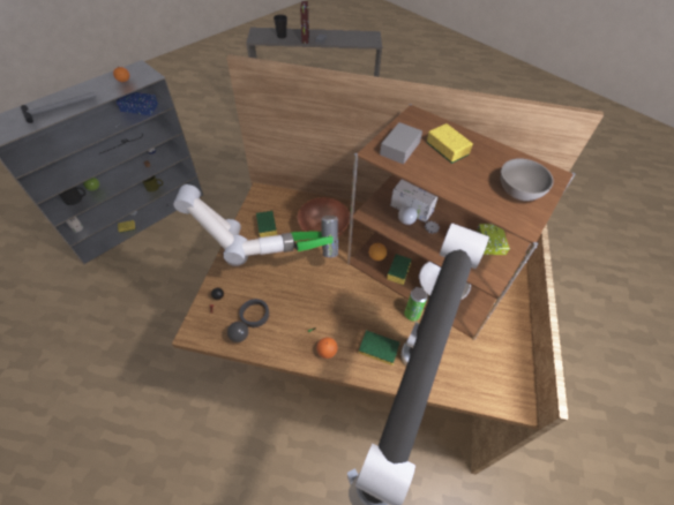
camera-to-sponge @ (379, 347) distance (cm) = 130
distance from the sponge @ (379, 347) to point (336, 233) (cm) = 39
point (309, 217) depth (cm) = 162
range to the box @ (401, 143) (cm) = 108
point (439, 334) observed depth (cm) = 77
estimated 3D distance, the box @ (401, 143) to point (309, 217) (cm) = 62
